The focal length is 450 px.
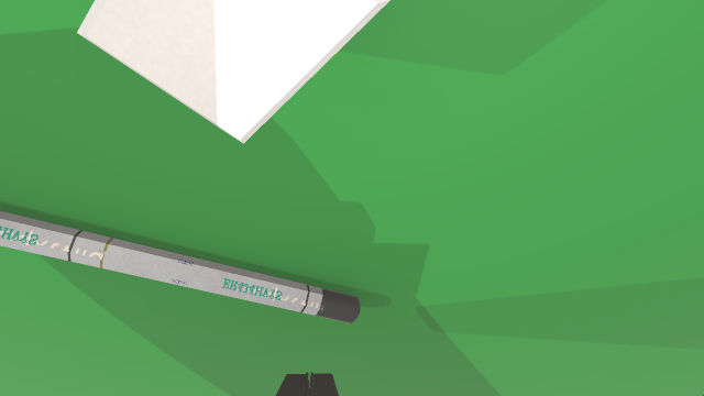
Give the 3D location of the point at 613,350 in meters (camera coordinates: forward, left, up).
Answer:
(0.168, -0.098, -0.057)

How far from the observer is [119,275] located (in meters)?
0.136

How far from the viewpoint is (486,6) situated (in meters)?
0.078

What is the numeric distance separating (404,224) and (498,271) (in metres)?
0.036

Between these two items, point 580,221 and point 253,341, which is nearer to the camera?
point 580,221

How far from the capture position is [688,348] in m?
0.166

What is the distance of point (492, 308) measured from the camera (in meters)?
0.148

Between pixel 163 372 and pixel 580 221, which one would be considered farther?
pixel 163 372

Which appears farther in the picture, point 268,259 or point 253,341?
point 253,341

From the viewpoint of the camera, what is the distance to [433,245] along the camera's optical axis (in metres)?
0.125

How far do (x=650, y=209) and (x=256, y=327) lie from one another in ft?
0.410

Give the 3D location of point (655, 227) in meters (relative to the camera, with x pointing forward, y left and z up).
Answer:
(0.118, -0.080, -0.008)

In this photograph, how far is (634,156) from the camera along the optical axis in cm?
10.1

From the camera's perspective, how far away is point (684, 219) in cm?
11.6

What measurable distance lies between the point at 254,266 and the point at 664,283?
0.407 ft

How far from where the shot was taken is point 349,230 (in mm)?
120
